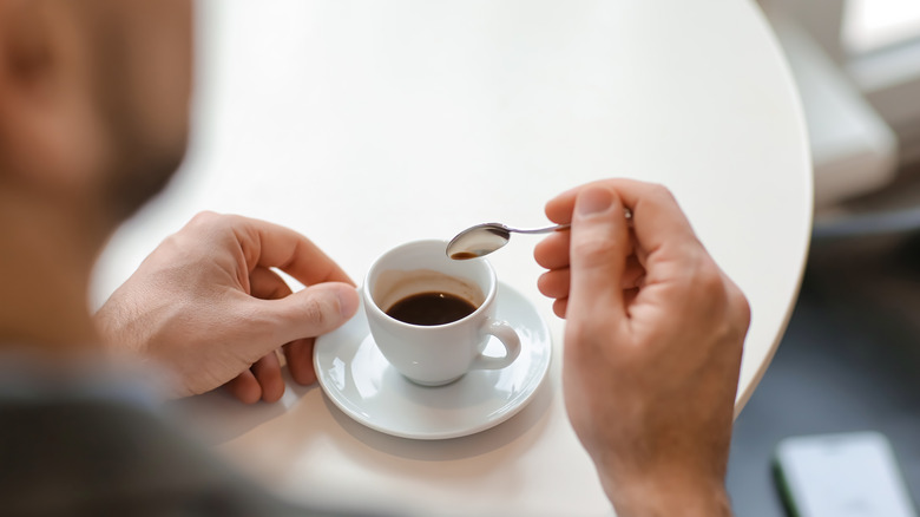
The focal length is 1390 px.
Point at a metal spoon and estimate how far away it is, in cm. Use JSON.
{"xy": [497, 239], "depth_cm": 72.3}
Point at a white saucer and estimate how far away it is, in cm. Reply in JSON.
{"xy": [432, 404], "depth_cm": 66.3}
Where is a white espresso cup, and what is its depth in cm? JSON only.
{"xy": [440, 338], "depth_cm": 64.2}
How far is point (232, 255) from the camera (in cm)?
69.3
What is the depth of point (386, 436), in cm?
65.9
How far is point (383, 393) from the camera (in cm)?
67.1
